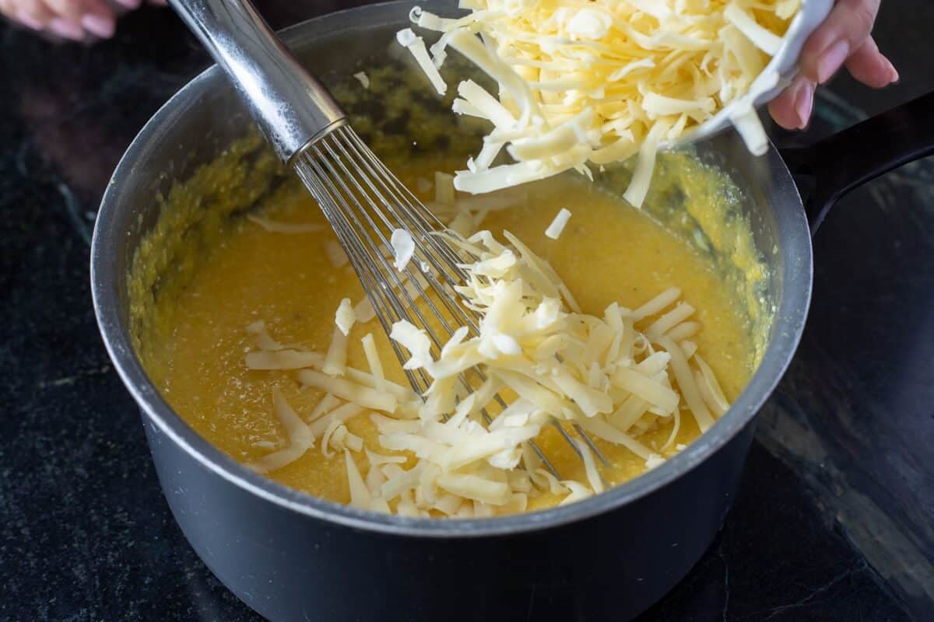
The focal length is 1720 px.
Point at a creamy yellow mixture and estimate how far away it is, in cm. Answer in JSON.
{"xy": [314, 295], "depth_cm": 55.0}
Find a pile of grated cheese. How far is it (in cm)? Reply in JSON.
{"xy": [518, 366], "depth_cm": 46.7}
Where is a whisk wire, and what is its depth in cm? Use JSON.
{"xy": [370, 252], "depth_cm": 54.1}
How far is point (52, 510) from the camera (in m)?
0.512
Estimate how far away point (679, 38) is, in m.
0.443
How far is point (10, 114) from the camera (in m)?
0.626
